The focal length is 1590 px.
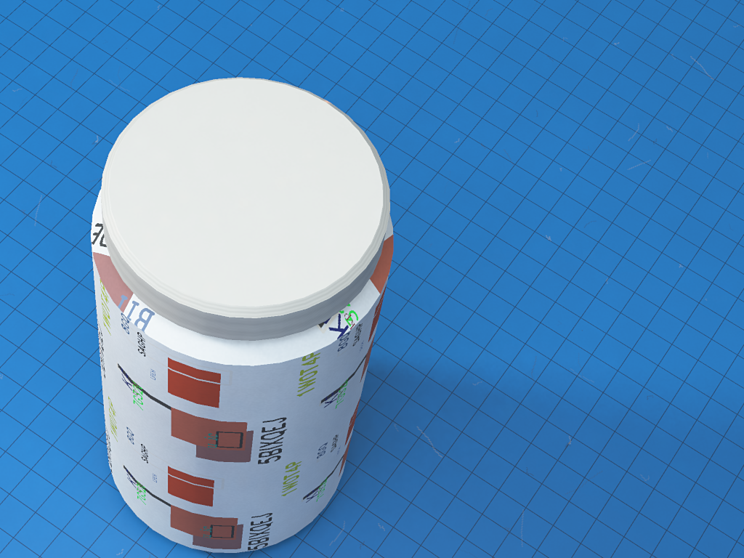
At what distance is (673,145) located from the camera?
1.963 ft

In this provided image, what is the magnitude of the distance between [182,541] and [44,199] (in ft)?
0.458

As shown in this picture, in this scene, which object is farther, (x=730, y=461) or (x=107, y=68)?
(x=107, y=68)

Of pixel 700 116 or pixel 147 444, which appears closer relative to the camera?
pixel 147 444

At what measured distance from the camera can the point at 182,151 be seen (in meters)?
0.390

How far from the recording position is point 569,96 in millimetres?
605

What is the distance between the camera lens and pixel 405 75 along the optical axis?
601 millimetres

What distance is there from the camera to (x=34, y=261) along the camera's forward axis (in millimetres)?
543

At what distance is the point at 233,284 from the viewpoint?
1.222 feet

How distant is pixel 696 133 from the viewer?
60.3cm

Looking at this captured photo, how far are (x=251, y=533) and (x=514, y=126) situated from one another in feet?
0.649

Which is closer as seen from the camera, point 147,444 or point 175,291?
point 175,291

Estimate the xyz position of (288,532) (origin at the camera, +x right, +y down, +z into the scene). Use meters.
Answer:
(-0.026, 0.078, 0.491)

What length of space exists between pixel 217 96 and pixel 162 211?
3.7 centimetres

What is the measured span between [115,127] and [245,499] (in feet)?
0.579

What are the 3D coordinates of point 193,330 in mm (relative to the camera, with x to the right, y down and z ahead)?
(-42, 12, 379)

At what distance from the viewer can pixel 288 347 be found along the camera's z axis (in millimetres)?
386
